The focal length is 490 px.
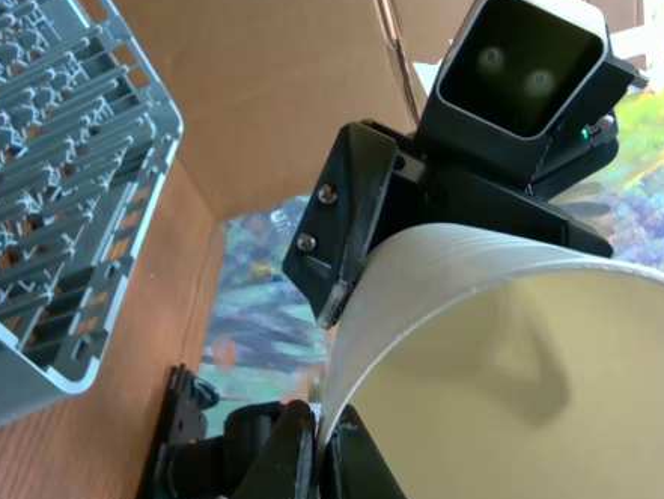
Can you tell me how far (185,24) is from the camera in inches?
30.86

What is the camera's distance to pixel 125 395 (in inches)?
21.17

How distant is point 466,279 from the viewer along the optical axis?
80 millimetres

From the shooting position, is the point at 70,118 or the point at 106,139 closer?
the point at 70,118

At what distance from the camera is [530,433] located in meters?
0.118

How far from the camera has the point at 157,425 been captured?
572mm

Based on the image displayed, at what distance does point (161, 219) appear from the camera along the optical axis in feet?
2.443

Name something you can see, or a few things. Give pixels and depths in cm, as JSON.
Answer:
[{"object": "white cup", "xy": [545, 386], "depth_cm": 12.0}, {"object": "desk", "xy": [35, 462], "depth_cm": 40.3}]

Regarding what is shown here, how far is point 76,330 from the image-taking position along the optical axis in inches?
16.10

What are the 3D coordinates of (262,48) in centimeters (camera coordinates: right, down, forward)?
(-11.5, -33.2, 80.8)

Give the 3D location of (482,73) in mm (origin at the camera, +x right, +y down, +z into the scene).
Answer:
(53, -62, 172)

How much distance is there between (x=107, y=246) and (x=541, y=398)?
47.0 centimetres

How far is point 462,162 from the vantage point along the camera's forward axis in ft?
0.644

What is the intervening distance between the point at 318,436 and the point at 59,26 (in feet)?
2.228

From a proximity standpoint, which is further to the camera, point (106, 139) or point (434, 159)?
point (106, 139)

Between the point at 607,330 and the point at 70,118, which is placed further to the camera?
the point at 70,118

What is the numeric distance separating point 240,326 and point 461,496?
1047mm

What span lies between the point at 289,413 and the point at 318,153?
84.1 cm
